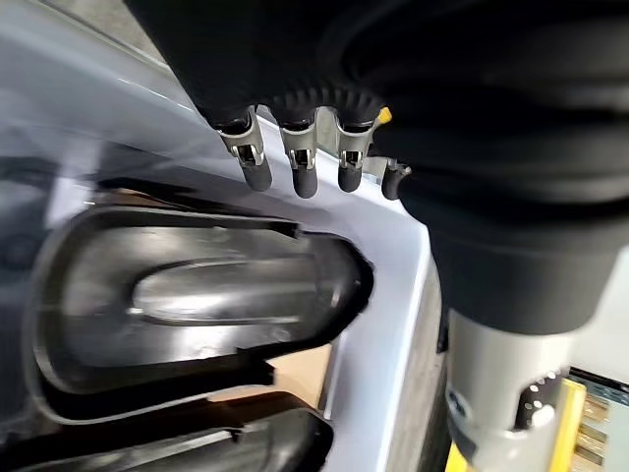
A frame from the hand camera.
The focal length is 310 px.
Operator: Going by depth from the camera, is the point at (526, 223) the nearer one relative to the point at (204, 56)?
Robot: Yes
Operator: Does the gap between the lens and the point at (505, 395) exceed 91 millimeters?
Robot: No
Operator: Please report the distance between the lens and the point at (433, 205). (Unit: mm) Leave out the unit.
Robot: 62
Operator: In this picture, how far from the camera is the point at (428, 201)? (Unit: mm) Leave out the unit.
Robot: 63
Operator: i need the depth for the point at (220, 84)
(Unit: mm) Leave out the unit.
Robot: 81
